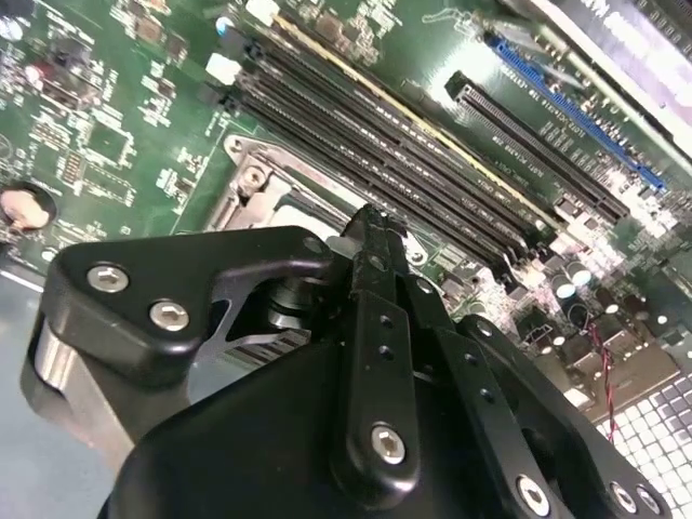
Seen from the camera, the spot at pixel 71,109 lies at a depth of 6.1 inches.
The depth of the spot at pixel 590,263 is 7.8 inches.
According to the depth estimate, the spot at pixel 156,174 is 7.2 inches from the camera.
